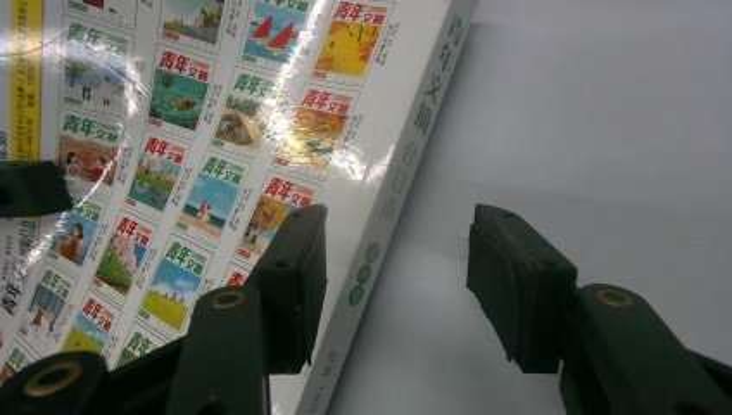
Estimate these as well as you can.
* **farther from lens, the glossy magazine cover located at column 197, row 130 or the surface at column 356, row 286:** the glossy magazine cover located at column 197, row 130
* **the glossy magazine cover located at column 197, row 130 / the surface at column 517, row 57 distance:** 13 cm
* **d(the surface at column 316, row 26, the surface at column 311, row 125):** 4 cm
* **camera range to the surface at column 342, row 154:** 13 cm
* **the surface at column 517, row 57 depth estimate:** 14 cm
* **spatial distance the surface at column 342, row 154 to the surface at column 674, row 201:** 10 cm
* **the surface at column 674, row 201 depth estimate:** 10 cm
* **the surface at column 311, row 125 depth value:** 15 cm
